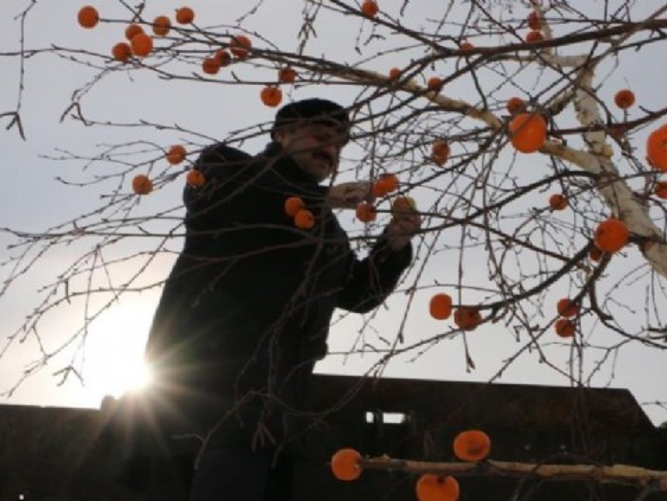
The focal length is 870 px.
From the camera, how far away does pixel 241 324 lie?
8.91 feet

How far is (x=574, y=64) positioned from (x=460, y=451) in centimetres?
177

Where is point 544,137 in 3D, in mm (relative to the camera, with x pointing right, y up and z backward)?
(382, 205, -1565)

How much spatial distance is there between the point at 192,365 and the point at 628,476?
57.8 inches

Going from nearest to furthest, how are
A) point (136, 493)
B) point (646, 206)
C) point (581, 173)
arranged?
point (581, 173) → point (646, 206) → point (136, 493)

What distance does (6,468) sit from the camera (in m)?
2.95

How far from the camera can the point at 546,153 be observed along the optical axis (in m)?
2.51

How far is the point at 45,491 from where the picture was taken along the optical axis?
2940 millimetres

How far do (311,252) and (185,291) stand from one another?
443mm

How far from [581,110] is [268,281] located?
1180mm

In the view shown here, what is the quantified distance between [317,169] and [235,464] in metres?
1.05

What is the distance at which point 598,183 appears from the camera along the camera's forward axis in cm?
203

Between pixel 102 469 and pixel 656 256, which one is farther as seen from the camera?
pixel 102 469

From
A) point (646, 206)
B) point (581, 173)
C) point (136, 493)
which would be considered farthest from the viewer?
point (136, 493)

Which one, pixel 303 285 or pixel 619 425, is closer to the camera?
pixel 303 285

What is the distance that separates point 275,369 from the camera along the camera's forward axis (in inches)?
91.9

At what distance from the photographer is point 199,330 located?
107 inches

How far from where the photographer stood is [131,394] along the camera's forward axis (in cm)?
279

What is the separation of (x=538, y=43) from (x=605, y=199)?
0.85m

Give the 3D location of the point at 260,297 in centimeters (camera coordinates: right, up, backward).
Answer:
(-23, -15, -276)

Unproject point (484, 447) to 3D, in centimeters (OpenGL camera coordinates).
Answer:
(31, -41, -179)

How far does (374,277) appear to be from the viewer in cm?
293

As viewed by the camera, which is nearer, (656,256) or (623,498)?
(656,256)
